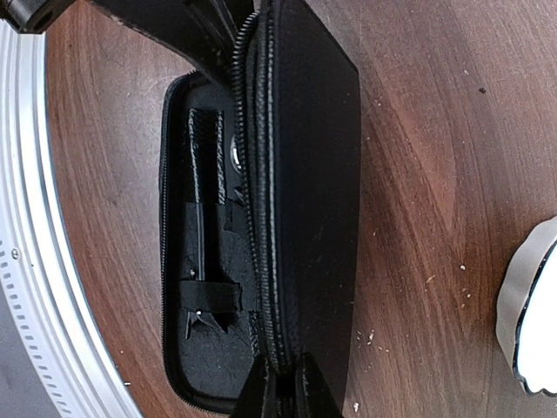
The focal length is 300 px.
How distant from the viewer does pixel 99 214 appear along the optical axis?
0.19 meters

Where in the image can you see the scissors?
(235, 152)

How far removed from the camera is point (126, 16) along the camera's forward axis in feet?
0.20

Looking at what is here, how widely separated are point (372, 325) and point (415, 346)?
3.8 centimetres

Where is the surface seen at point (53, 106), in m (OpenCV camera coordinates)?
(-0.194, -0.085, 0.187)

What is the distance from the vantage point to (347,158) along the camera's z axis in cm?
13.5

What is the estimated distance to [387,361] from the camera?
174 millimetres

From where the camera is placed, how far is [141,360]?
0.19 meters

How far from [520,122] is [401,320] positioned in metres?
0.16

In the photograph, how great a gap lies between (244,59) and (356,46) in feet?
0.37

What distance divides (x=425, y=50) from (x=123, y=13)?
0.581ft

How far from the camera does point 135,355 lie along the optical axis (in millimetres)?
191

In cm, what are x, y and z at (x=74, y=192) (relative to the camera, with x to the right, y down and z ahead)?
(-16.0, -1.1, 18.8)

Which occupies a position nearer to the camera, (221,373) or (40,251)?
(221,373)

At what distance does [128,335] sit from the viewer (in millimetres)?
190

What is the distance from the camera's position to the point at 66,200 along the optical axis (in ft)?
0.62

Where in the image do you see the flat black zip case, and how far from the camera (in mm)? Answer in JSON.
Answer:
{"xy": [305, 174], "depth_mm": 92}

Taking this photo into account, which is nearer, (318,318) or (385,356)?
(318,318)

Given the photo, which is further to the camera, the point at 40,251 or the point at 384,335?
the point at 40,251
